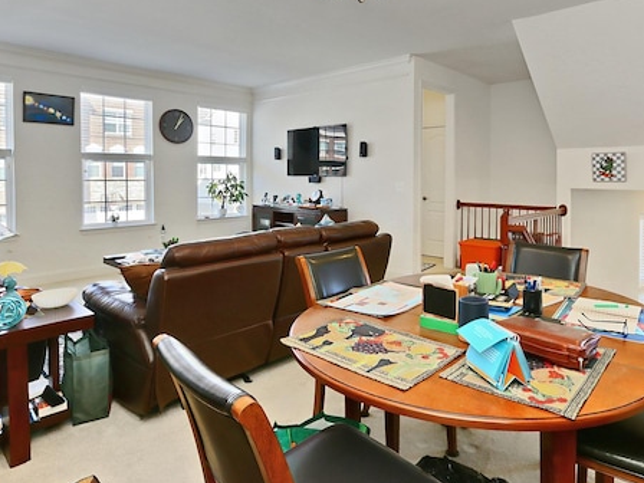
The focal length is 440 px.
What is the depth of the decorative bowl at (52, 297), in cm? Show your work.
Endpoints: (32, 301), (77, 293)
Actual span ≈ 23.6 cm
Apparent span = √((77 − 32)² + (301 − 293)²) = 46 px
Distance = focal length × actual span ÷ apparent span = 440 × 23.6 ÷ 46 = 225.7 cm
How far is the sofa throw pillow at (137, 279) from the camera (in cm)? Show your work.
Endpoints: (120, 267), (159, 267)
Actual span ≈ 21.2 cm
Apparent span = 159 − 120 = 39 px
Distance = focal length × actual span ÷ apparent span = 440 × 21.2 ÷ 39 = 239.2 cm
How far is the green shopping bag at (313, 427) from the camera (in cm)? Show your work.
Endpoints: (278, 442), (366, 424)
Actual span ≈ 34.1 cm
Apparent span = √((366 − 278)² + (442 − 424)²) = 90 px
Distance = focal length × actual span ÷ apparent span = 440 × 34.1 ÷ 90 = 166.7 cm
